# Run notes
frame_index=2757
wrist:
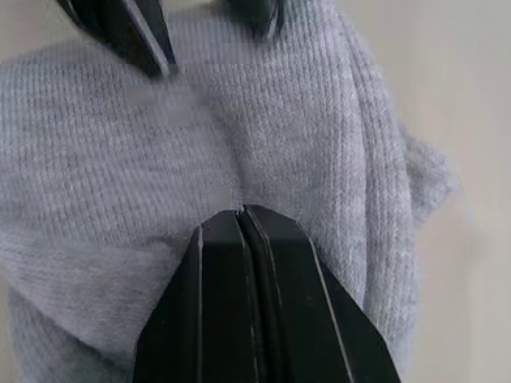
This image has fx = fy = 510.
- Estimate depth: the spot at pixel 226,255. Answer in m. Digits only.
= 0.070
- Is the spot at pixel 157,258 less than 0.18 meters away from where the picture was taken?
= yes
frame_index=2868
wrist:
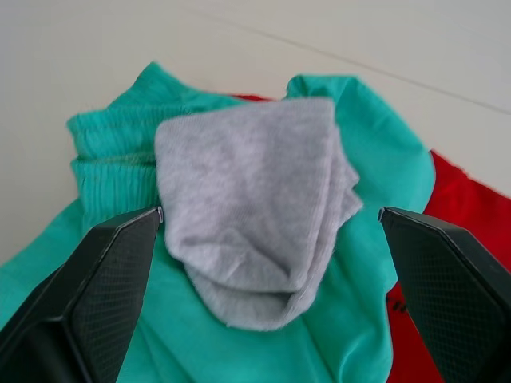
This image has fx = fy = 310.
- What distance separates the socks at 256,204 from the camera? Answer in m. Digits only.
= 0.135
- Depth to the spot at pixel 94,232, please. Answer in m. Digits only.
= 0.072
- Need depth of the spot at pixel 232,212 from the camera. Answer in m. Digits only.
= 0.134
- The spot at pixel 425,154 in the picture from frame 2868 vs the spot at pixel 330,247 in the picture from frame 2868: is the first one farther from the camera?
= yes
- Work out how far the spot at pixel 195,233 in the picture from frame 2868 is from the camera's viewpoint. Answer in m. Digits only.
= 0.130
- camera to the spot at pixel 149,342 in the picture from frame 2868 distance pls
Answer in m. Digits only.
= 0.122
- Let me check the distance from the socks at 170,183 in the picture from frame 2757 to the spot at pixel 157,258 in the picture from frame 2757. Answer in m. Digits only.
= 0.018
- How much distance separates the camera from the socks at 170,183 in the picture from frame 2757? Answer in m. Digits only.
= 0.100
